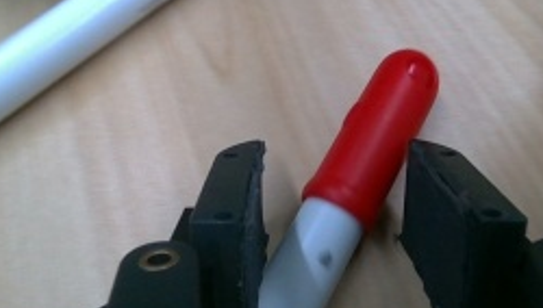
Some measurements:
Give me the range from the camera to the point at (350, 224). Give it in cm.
9.8 centimeters
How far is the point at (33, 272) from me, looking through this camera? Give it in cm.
10.9 centimeters
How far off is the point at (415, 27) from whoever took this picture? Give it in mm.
133 millimeters
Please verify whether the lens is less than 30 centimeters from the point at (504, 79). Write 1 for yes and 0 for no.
1
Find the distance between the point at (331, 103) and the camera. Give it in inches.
4.9 inches
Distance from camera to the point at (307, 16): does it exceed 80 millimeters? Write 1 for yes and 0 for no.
1
